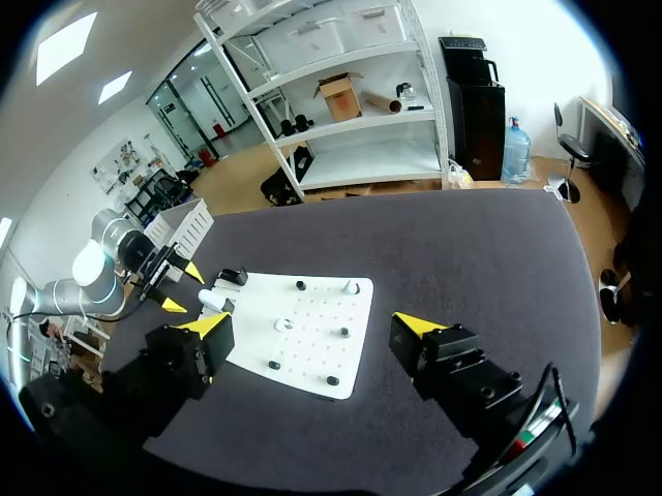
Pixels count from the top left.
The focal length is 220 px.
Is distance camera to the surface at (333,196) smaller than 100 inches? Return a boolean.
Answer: True
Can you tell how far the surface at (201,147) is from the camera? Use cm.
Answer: 405.6 centimetres.
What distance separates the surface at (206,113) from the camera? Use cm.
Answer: 338.3 centimetres.
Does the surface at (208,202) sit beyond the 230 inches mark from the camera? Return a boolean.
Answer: False
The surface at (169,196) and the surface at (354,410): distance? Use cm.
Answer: 294.0 centimetres.
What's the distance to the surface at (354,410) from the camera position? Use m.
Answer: 0.186 metres.
